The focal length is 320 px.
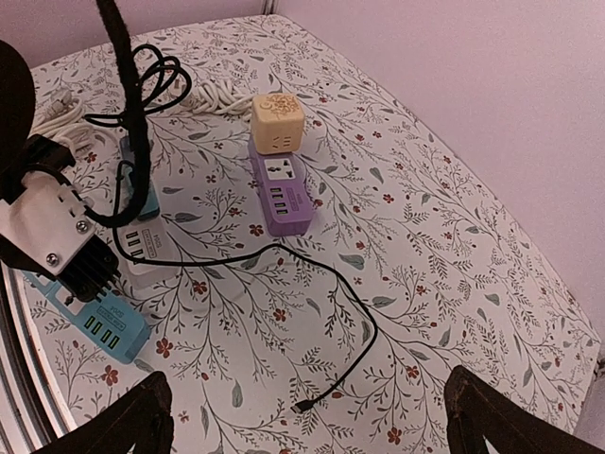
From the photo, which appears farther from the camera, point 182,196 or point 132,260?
point 182,196

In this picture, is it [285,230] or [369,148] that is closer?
[285,230]

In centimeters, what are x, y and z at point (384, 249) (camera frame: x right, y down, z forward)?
(10.3, 3.1, 40.5)

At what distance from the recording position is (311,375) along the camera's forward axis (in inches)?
11.72

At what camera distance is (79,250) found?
144 mm

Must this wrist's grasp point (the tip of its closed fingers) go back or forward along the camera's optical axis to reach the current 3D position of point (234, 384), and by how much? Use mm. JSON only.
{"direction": "forward", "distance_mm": 182}

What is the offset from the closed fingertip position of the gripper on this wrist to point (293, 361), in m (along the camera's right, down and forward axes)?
(-0.012, 0.083, 0.208)

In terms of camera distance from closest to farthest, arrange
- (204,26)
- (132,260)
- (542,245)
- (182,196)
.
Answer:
(132,260), (182,196), (542,245), (204,26)

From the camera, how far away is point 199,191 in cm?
38.4

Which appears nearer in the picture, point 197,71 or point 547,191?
point 547,191

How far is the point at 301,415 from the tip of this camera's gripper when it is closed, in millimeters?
221

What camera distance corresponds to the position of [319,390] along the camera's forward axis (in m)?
0.291

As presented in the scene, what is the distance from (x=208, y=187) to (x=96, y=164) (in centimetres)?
16.3

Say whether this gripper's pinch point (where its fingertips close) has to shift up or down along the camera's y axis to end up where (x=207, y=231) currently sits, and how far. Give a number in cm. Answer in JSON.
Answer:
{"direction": "up", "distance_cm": 4.6}

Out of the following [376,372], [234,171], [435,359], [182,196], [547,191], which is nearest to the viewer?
[376,372]

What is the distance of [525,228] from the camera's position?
1.666 feet

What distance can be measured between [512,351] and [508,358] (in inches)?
0.66

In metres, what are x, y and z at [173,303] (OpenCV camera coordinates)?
(-0.132, 0.079, 0.303)

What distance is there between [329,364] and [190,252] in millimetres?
190

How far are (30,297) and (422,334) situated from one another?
0.448 metres

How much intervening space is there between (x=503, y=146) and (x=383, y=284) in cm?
35.1

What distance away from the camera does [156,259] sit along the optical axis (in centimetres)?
29.2

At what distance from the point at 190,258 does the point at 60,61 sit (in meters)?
0.546

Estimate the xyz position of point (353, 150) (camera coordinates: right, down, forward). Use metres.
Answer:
(0.077, -0.117, 0.494)

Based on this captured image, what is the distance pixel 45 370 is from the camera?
0.749ft

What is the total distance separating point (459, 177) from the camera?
0.537 m

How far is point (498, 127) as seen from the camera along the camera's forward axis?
18.80 inches
